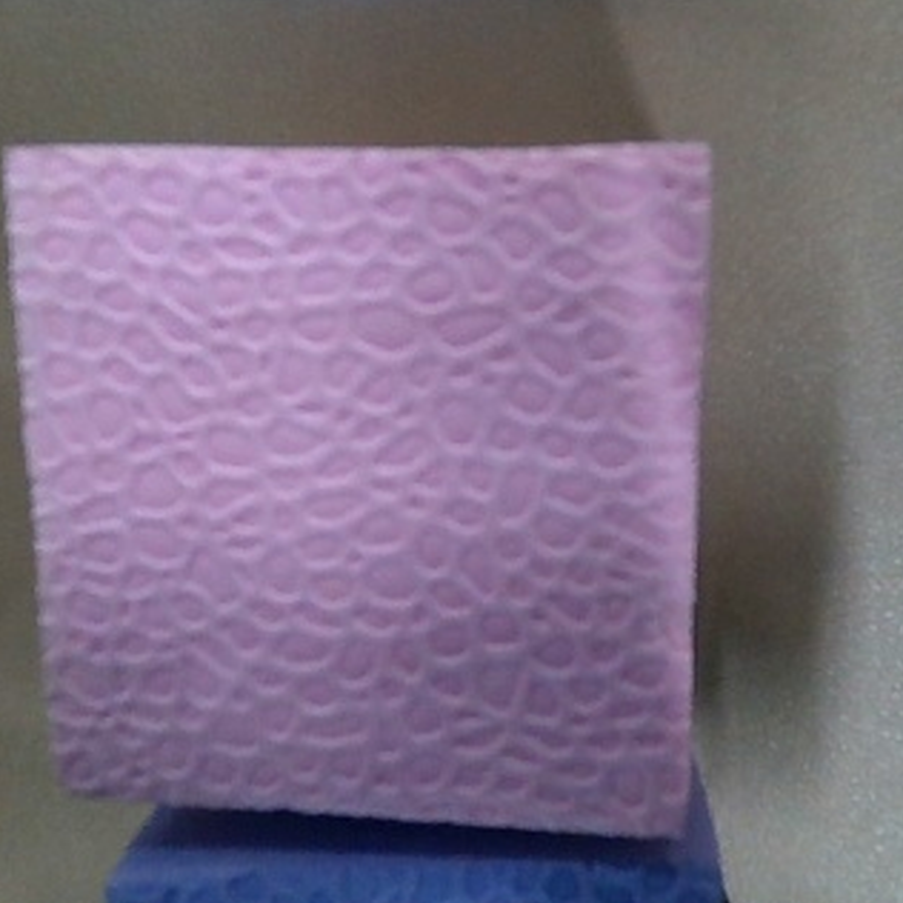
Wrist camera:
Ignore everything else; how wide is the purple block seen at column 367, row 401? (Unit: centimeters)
5.9 centimetres.
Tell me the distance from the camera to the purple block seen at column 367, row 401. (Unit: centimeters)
9.5 centimetres.
